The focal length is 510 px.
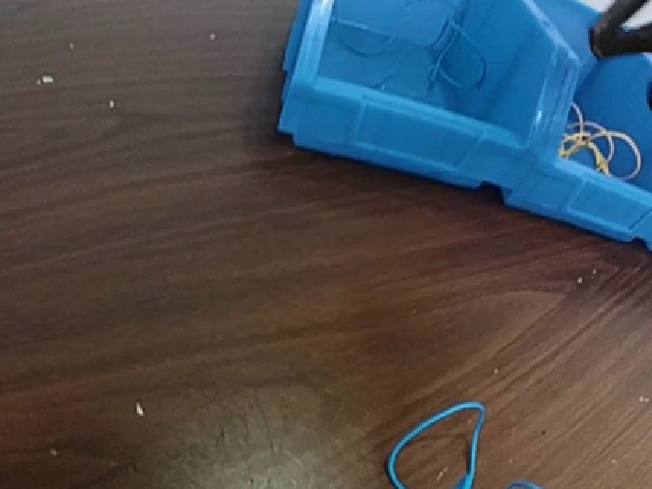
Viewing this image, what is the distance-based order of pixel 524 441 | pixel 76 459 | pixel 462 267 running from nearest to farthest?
pixel 76 459, pixel 524 441, pixel 462 267

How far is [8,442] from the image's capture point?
15.9 centimetres

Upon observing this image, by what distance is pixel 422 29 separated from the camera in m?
0.454

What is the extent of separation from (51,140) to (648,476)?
15.37 inches

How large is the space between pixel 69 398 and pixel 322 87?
0.632 feet

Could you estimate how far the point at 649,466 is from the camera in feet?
0.762

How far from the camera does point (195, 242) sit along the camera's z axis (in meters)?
0.247

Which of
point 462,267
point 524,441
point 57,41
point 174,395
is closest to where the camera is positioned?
point 174,395

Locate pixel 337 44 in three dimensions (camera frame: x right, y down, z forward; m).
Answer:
(0.009, -0.171, 0.418)

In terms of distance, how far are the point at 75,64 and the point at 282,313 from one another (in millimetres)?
237

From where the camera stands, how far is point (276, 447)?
192 millimetres

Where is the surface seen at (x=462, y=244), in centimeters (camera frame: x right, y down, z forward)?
(8.2, -0.1, 30.3)

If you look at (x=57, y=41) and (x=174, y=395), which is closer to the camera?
(x=174, y=395)

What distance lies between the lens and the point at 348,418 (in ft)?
0.685

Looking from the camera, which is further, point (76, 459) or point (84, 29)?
point (84, 29)

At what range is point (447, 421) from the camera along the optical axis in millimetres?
221

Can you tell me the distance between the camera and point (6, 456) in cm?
15.6

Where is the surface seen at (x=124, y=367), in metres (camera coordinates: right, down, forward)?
(-0.083, 0.049, 0.195)

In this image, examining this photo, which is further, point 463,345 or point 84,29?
point 84,29

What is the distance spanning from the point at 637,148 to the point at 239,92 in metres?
0.323

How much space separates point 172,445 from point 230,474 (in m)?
0.025

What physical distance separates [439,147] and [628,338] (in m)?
0.178

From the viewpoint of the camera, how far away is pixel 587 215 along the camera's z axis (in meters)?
0.325
